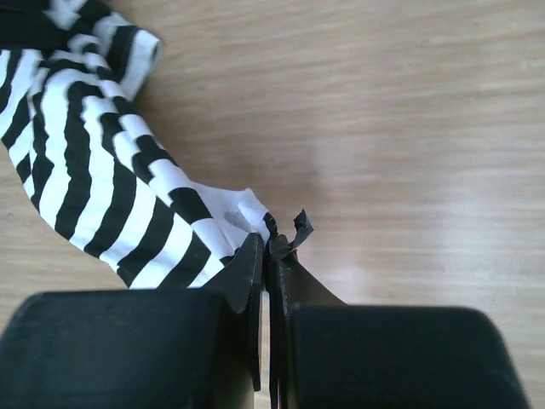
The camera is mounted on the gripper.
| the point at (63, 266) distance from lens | 33 centimeters |
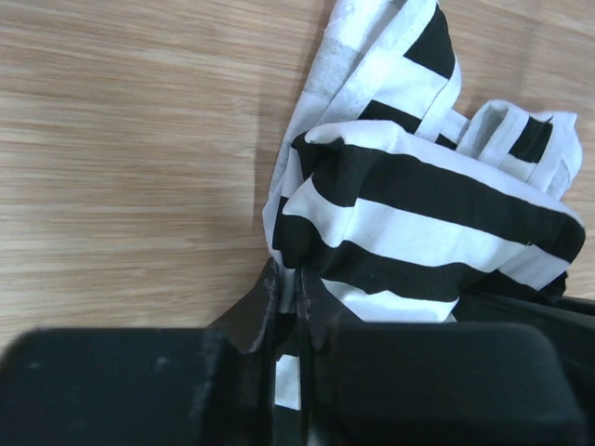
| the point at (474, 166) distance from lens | 15 centimeters |
